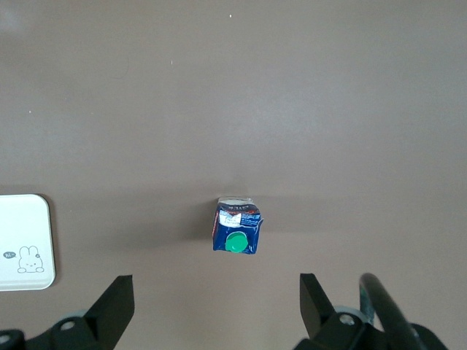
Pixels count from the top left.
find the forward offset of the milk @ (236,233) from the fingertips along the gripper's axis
10.1 inches ahead.

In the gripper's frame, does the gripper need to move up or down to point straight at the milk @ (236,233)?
The gripper should go down.

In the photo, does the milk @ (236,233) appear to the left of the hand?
no

